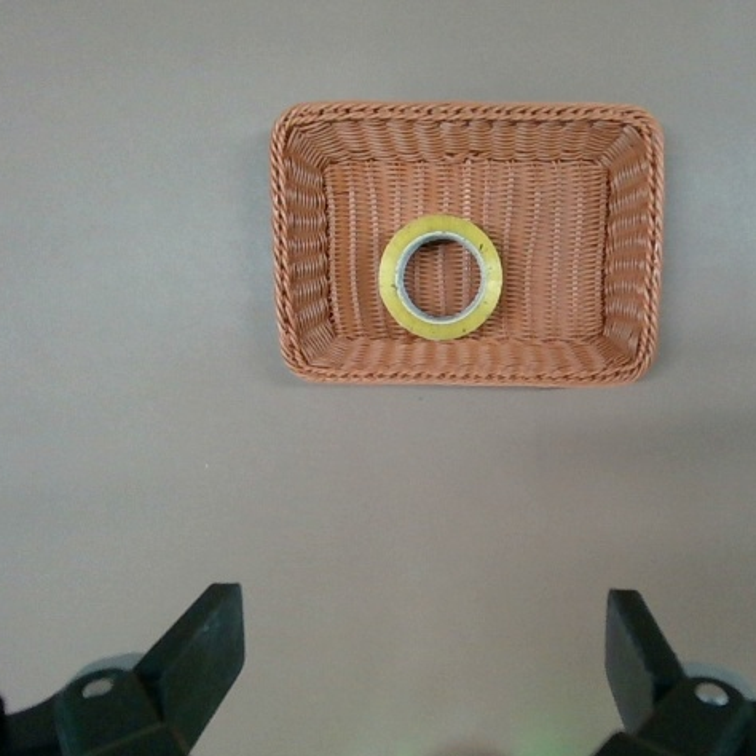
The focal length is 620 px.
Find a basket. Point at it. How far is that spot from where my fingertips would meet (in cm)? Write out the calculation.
Where the fingertips would meet: pixel (425, 623), depth ≈ 16.4 cm
Basket: pixel (303, 240), depth ≈ 57.9 cm
Ahead = object depth - fingertip depth = 57.9 - 16.4 = 41.5 cm
Right of the fingertips ≈ -14.0 cm
Down from the fingertips ≈ -20.3 cm
Distance = sqrt(ahead^2 + right^2 + down^2) = sqrt(41.5^2 + (-14.0)^2 + (-20.3)^2) = 48.3 cm
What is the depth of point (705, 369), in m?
0.627
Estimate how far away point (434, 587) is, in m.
0.665
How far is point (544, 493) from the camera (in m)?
0.649
